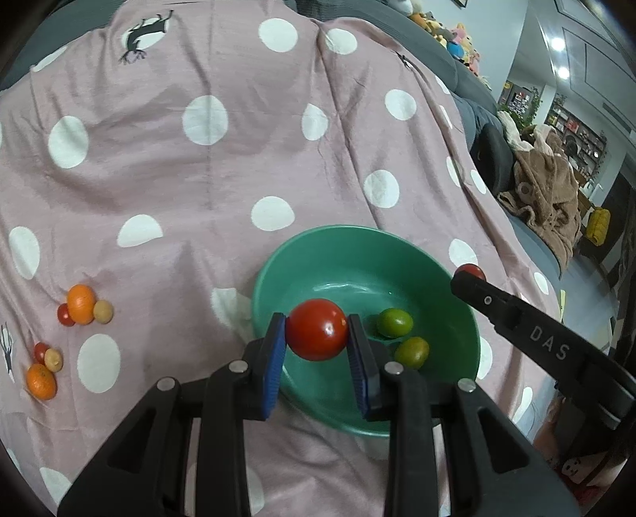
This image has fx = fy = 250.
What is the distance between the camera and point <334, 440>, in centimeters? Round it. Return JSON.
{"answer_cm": 16}
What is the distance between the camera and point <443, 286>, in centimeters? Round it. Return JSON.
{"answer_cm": 24}
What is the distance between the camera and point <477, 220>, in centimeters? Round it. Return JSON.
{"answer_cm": 42}
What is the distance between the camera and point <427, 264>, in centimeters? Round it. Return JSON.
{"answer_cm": 25}
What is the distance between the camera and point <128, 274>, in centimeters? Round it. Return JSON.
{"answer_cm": 22}
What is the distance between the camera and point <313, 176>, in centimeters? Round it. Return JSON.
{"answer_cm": 40}
